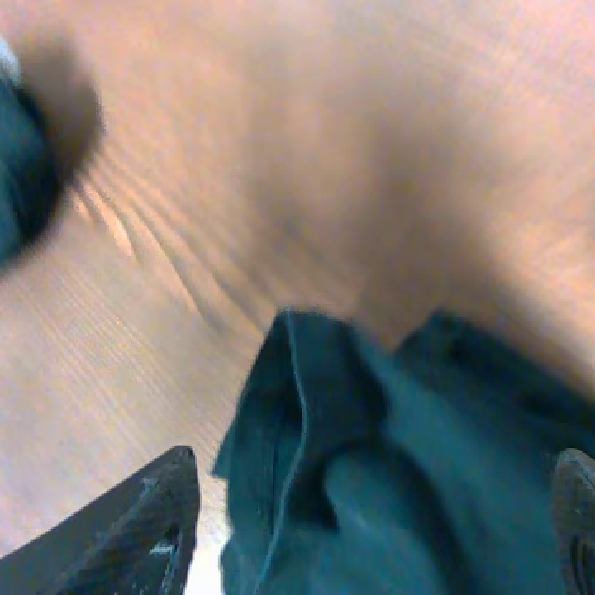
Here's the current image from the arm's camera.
> find the forward offset of the dark cloth at pixel x=385, y=463 from the fingertips along the gripper's axis
Give it in cm.
7.4
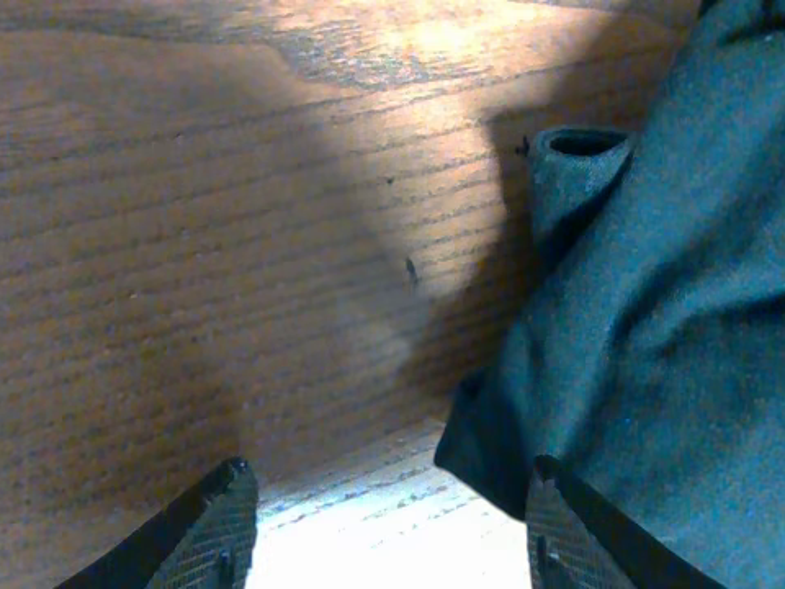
> find the forward offset of the dark cloth at pixel x=690, y=373 from the fingertips along the gripper's axis
Give it in cm.
1.5
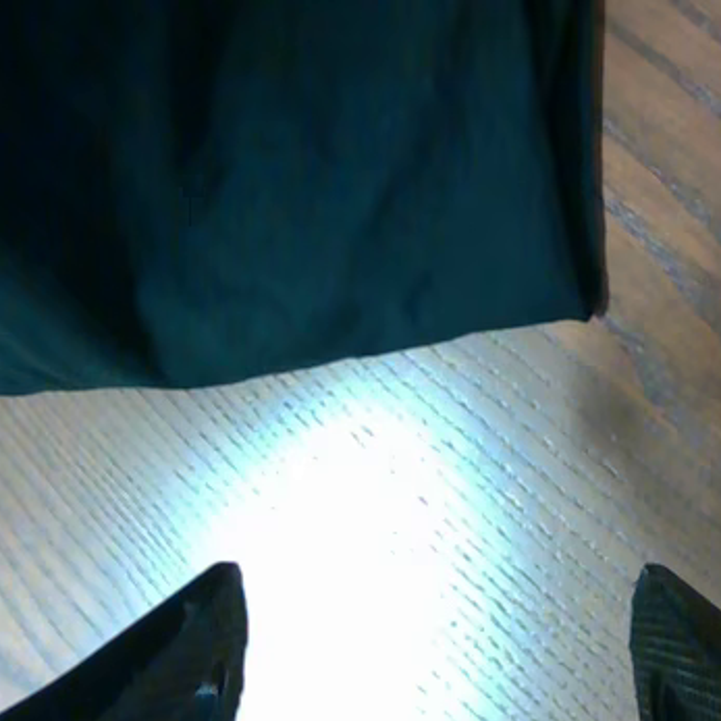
> find the forward offset of the dark cloth at pixel x=188, y=194 from the fingertips along the gripper's axis
Give it in cm.
11.3
